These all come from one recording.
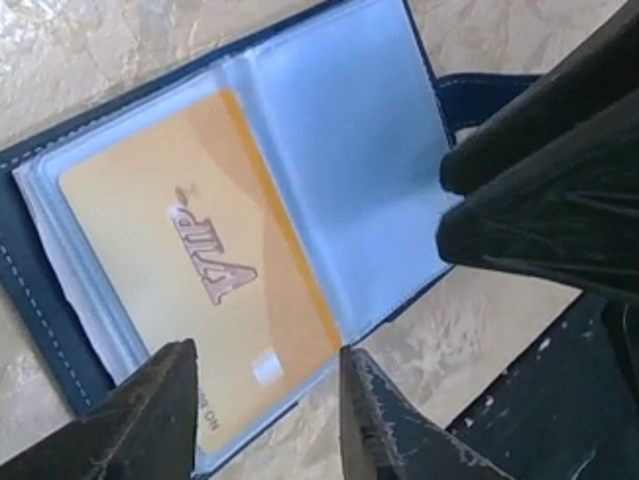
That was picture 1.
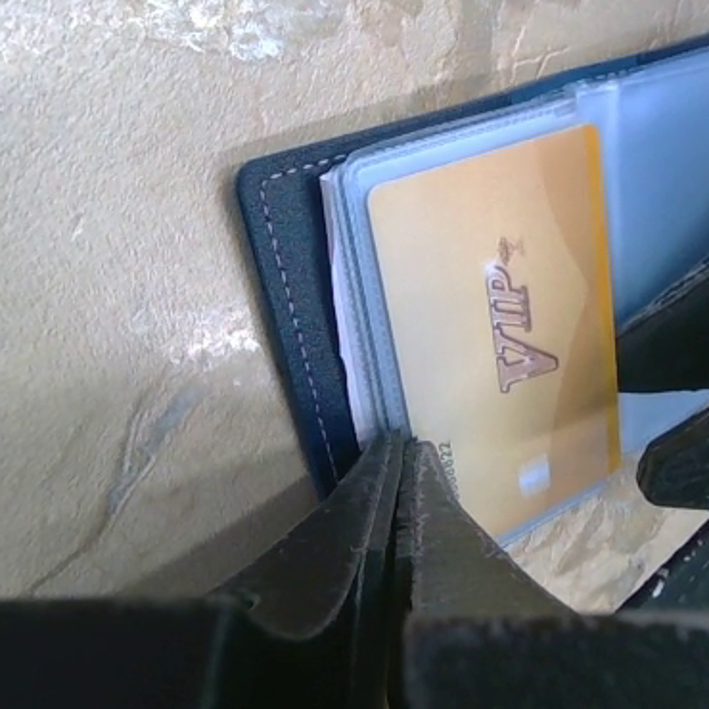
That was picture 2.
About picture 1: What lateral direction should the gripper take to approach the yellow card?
left

